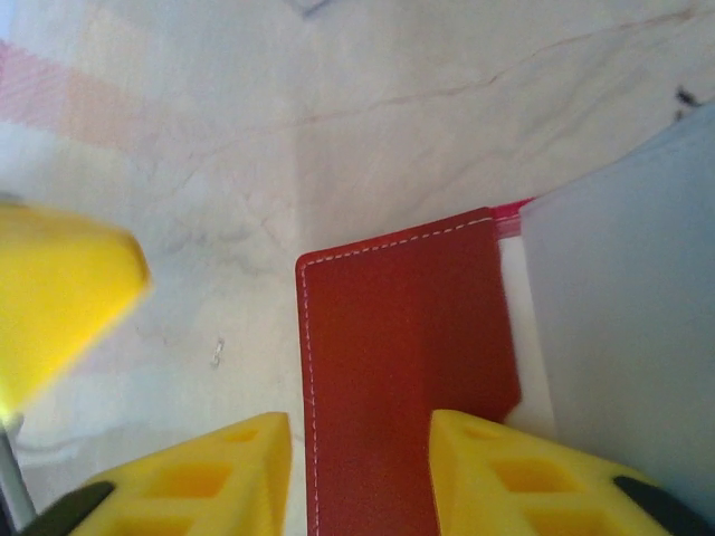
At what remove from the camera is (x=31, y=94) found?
39.0 centimetres

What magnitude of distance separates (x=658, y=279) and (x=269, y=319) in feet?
0.355

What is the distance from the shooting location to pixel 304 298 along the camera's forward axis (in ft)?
0.431

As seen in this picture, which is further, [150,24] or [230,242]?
[150,24]

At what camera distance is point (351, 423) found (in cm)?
11.7

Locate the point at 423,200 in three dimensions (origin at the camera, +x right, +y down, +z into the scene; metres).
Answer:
(0.018, -0.018, 0.113)

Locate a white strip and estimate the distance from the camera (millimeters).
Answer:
[524, 336], 93 millimeters

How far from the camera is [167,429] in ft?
0.597

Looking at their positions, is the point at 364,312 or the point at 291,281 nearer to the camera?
the point at 364,312

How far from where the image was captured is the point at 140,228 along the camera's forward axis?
21.8 cm

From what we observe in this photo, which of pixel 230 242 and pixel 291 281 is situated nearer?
pixel 291 281

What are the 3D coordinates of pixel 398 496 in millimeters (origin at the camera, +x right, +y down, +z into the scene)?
(11, 55, 106)

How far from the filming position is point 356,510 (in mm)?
113

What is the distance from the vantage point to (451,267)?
0.338ft

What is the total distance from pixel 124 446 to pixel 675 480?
214 mm

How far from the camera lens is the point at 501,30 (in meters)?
0.103

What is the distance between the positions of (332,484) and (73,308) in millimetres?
79

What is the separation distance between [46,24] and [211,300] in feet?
1.242
